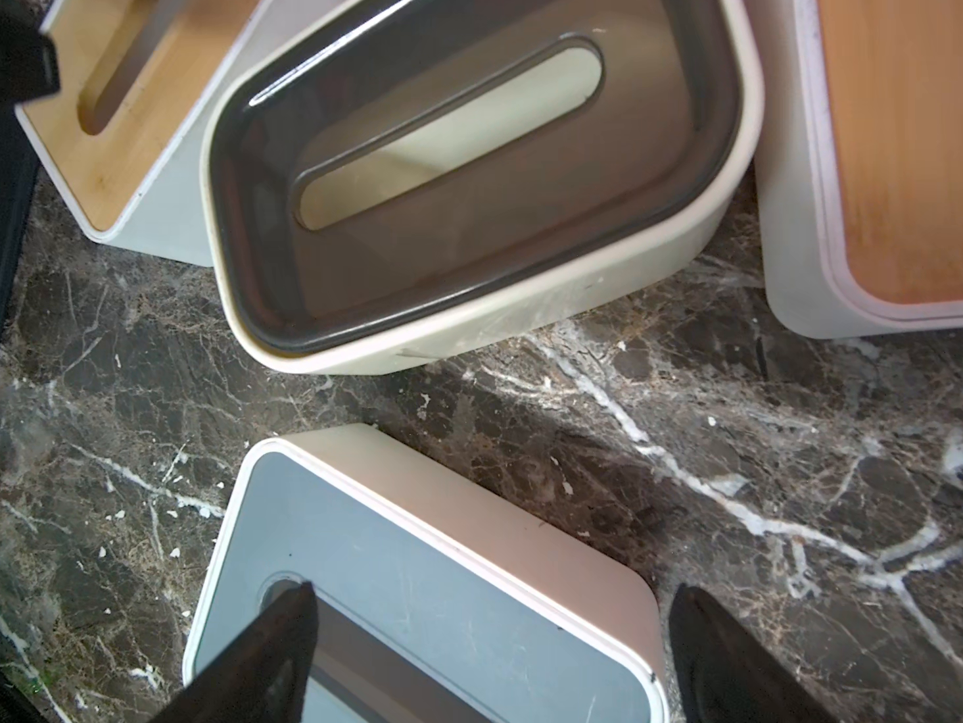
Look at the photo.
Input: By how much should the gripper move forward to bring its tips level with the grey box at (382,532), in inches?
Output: Along the tool axis, the grey box at (382,532) sits beyond the tool tip by 2.2 in.
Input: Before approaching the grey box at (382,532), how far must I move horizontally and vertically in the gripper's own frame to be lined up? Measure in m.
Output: The in-plane displacement from the gripper axis to the grey box at (382,532) amounts to 0.041 m to the left and 0.040 m down.
